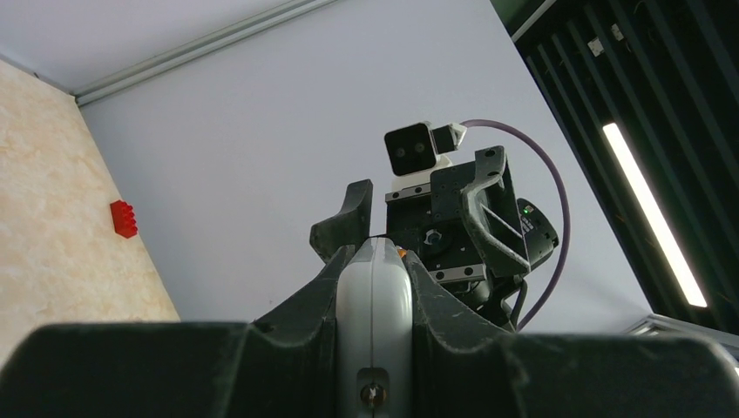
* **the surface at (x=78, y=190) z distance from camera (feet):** 2.0
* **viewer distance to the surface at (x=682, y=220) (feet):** 7.2
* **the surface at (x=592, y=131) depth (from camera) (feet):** 8.2
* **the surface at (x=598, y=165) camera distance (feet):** 8.4
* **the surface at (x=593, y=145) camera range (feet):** 8.3
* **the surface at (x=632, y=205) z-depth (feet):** 8.2
